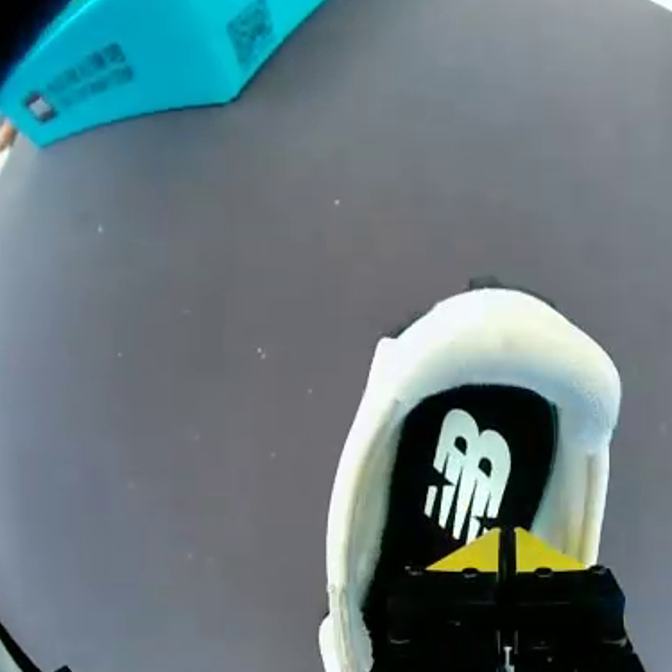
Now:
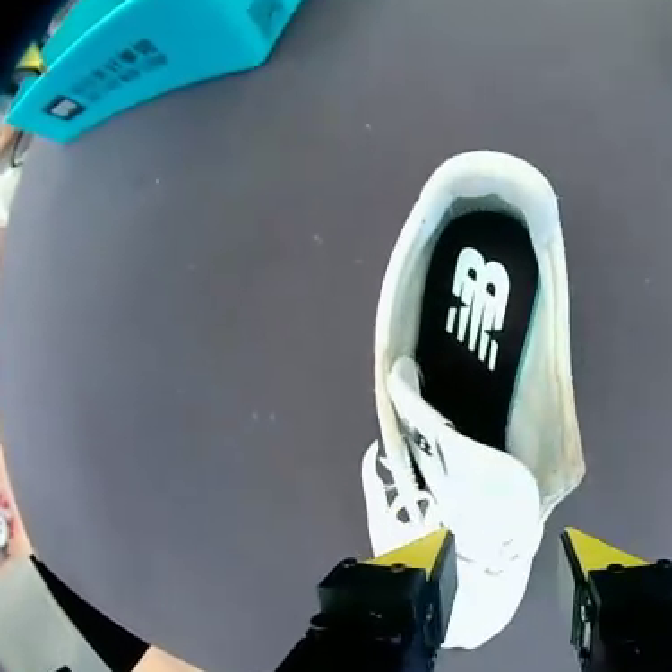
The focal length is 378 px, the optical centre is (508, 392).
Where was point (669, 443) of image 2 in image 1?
[665, 593]
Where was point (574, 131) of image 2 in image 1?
[592, 232]
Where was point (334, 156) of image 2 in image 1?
[297, 233]
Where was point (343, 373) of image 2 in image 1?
[292, 516]
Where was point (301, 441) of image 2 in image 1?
[245, 581]
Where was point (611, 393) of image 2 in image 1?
[610, 550]
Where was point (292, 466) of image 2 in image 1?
[236, 604]
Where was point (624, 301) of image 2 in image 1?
[633, 448]
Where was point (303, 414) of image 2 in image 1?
[246, 553]
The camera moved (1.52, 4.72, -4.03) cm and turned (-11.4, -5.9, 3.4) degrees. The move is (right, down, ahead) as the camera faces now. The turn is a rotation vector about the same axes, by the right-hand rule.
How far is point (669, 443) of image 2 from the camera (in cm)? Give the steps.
Match in image 1: (665, 593)
Lens distortion: too large to triangulate
Estimated depth ≈ 26.5 cm
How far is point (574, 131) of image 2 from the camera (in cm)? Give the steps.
Match in image 1: (592, 232)
Lens distortion: too large to triangulate
Estimated depth ≈ 21.2 cm
